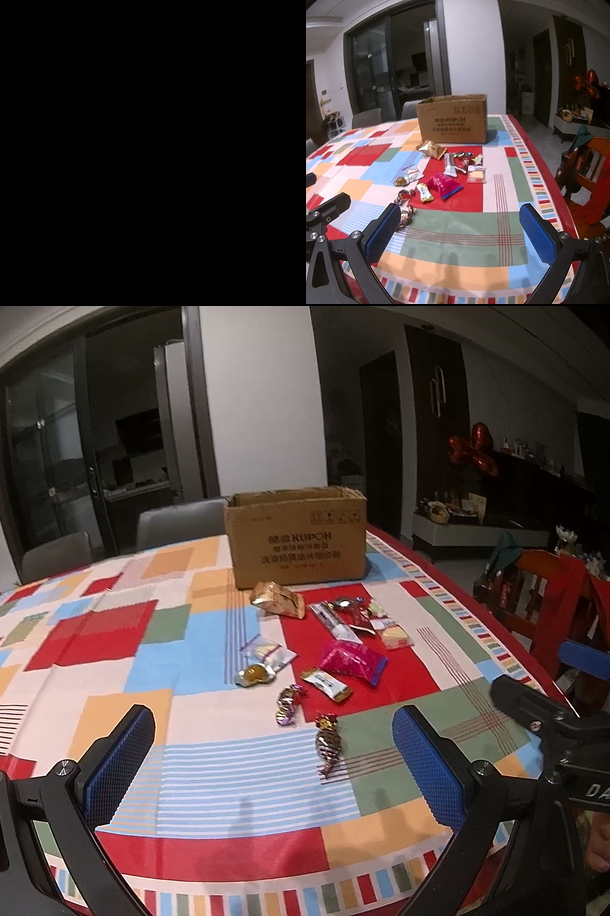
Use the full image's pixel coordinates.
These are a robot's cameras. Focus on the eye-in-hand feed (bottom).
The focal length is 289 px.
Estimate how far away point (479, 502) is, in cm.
202.2
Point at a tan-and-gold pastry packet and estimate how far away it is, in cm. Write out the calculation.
Position in the image: (280, 599)
Opposite edges: (276, 614), (280, 585)
Span in pixels = sqrt((280 - 276)**2 + (614 - 585)**2) = 29 px
Actual span ~ 4.4 cm
Distance from the camera = focal length * actual span / span in pixels = 289 * 4.4 / 29 = 43.8 cm
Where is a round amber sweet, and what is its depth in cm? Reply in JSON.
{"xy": [254, 675], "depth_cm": 32.1}
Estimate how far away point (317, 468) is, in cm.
142.3
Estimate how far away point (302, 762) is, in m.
0.24
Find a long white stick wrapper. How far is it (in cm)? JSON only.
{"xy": [335, 621], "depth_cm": 38.4}
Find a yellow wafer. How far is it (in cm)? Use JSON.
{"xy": [395, 636], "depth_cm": 35.4}
